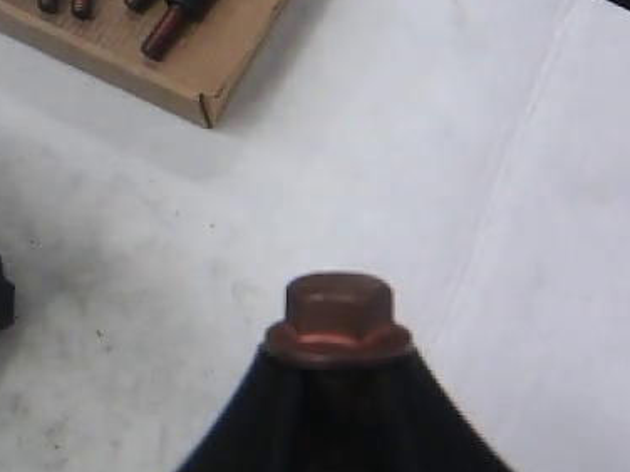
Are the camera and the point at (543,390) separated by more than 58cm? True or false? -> false
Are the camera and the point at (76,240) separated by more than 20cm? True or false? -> true
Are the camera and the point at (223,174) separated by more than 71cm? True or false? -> false
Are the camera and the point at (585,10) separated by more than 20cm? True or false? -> true
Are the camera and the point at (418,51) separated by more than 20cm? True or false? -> true
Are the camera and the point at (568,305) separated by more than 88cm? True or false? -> false
